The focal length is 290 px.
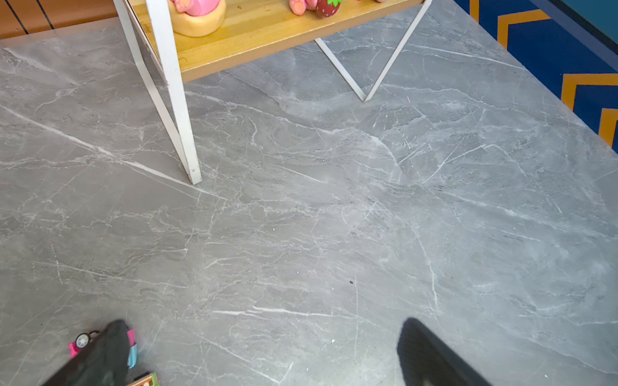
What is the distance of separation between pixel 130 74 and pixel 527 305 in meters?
0.576

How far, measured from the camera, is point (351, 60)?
1.595 feet

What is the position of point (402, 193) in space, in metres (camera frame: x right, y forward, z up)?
(0.120, 0.407, 0.002)

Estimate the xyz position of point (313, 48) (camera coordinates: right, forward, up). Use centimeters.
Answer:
(0.6, 47.5, 22.8)

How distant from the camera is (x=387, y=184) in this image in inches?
15.97

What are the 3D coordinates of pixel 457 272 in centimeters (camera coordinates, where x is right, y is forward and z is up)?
(17.2, 38.2, -8.6)

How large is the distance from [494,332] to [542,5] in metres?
0.576

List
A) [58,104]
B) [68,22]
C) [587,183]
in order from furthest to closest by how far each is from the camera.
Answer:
[587,183] > [68,22] > [58,104]

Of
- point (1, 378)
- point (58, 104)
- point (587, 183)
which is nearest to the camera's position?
point (1, 378)

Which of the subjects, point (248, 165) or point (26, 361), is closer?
point (26, 361)

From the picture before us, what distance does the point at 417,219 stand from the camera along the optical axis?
0.396 metres

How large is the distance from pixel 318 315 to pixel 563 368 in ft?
0.896

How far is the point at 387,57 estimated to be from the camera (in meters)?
0.511

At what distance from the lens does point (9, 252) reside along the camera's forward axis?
0.253 m

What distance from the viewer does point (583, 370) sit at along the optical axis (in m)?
0.378

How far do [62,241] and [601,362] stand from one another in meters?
0.600

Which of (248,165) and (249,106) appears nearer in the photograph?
(248,165)

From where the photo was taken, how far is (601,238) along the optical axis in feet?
1.517

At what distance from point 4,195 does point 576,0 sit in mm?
899

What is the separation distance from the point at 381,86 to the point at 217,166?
29.3 cm

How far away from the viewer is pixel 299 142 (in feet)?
1.296

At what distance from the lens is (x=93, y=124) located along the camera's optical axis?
12.78 inches

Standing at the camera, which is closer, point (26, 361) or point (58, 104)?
point (26, 361)
